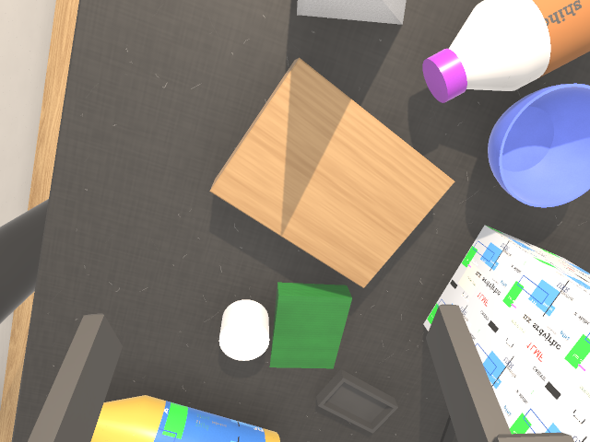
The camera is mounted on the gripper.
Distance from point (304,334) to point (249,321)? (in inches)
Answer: 2.2
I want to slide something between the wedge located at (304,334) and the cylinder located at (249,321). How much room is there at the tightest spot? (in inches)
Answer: 0.2
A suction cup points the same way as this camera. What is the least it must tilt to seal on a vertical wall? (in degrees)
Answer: 69
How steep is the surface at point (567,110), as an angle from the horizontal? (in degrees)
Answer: 61
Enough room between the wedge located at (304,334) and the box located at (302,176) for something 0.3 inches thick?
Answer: Yes
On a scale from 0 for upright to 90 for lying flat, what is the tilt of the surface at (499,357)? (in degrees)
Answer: 0
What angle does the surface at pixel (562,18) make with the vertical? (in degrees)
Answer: 84
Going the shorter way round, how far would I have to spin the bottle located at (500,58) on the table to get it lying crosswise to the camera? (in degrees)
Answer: 28
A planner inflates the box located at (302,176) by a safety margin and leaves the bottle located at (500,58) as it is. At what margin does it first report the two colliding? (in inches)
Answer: 1.3
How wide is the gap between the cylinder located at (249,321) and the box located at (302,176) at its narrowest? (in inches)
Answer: 2.8
